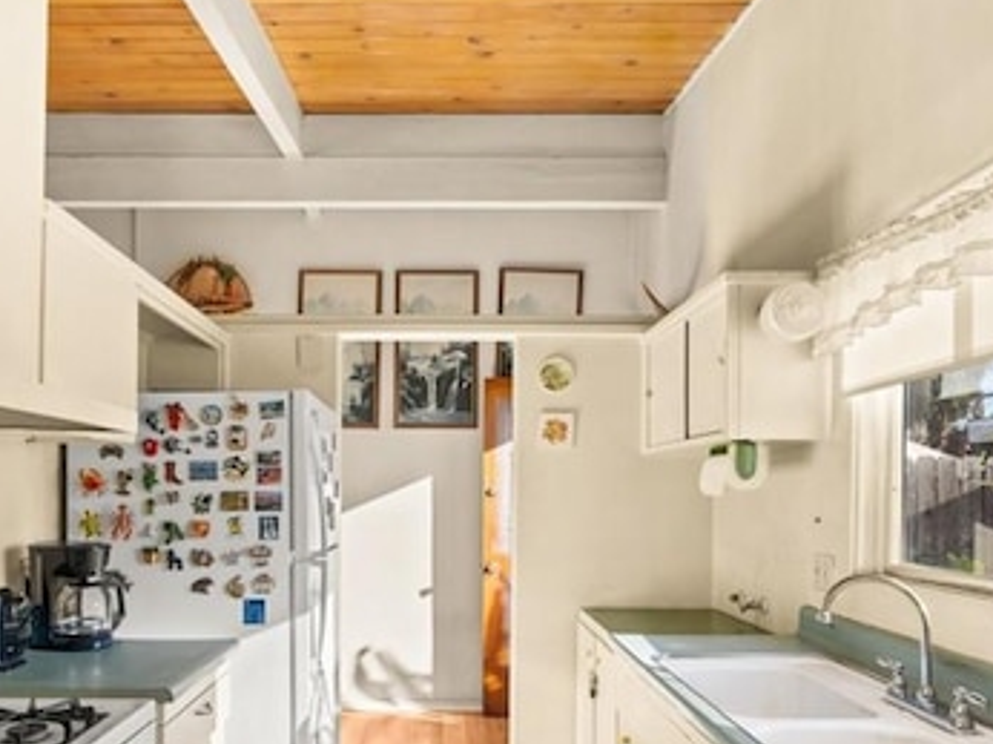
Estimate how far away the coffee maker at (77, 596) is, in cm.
234.8
